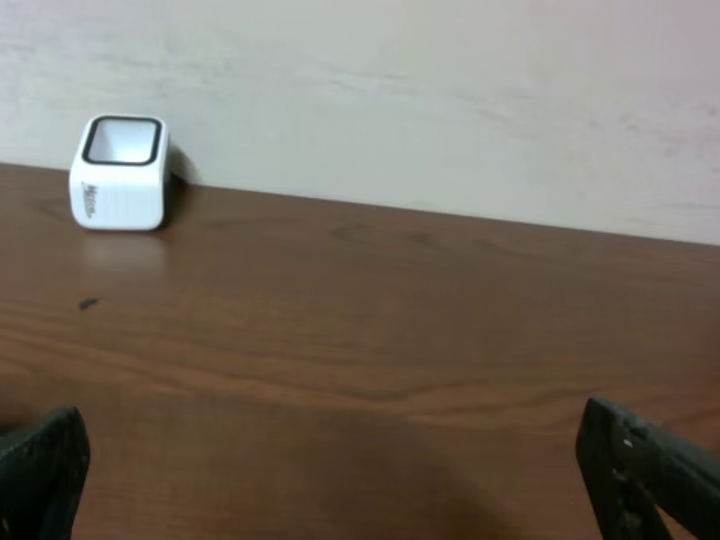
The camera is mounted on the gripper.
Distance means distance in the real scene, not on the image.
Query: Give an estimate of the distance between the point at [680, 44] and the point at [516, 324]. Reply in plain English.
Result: The actual distance between the point at [680, 44] and the point at [516, 324] is close to 0.357 m.
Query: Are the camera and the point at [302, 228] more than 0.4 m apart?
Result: yes
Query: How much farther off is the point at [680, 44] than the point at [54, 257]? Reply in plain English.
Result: The camera's distance to the point at [680, 44] is greater than its distance to the point at [54, 257] by 0.107 m.
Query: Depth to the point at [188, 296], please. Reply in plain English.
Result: The estimated depth of the point at [188, 296] from the camera is 0.399 m.
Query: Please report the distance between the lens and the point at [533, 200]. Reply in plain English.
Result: From where the picture was taken, the point at [533, 200] is about 0.616 m away.
